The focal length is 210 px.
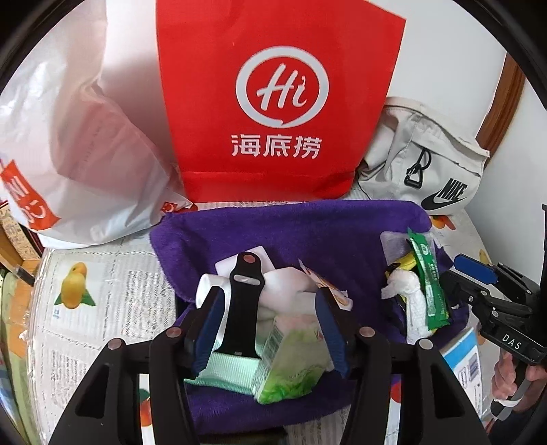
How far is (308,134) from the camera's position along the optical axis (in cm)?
19.8

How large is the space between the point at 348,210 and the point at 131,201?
259 mm

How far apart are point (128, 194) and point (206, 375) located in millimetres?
189

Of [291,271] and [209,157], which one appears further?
[209,157]

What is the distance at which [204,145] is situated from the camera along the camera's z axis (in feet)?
0.656

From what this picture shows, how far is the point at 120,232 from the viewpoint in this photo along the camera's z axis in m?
0.198

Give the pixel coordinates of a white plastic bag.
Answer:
(79, 147)

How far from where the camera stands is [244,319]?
14.0 centimetres

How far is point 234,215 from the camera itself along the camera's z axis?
222 millimetres

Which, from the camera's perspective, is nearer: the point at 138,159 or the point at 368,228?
the point at 138,159

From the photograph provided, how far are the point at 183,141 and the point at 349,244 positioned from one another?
229 millimetres

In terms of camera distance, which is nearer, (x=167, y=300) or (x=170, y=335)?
(x=170, y=335)

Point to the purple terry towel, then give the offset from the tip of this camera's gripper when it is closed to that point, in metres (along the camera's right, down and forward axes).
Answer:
[308,226], offset (0.046, -0.049, 0.122)

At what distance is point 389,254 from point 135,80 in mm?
426

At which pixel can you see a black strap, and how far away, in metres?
(244, 308), 0.145 metres

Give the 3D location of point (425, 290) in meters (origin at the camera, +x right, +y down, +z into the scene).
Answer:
(0.168, 0.057, 0.178)

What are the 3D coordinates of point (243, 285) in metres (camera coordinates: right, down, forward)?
(-0.021, 0.037, 0.157)

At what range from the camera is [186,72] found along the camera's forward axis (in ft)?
0.426

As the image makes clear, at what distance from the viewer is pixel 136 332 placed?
0.549 ft

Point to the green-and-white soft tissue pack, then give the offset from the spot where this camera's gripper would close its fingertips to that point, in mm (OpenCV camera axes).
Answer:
(291, 363), offset (14, 47, -12)

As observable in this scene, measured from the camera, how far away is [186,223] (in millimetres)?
207
